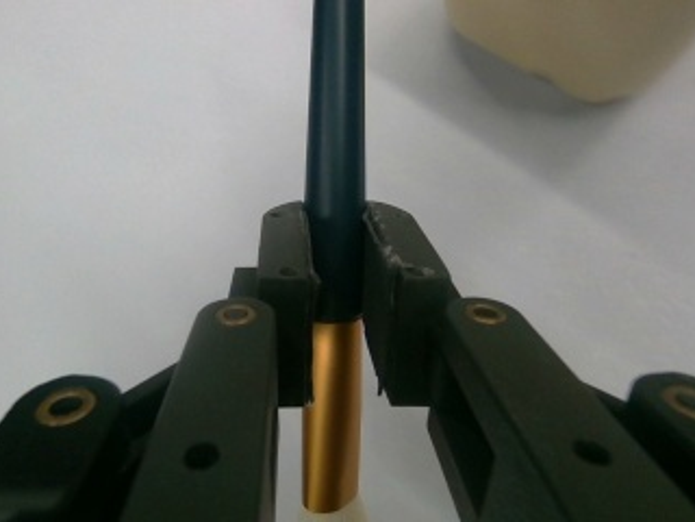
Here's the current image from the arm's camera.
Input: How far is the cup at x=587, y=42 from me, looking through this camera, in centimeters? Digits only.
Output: 14.8
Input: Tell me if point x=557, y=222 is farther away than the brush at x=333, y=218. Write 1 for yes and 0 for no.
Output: 1
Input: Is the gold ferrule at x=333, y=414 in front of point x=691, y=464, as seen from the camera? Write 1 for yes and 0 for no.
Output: 0
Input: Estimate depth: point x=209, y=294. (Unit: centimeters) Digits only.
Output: 19.2
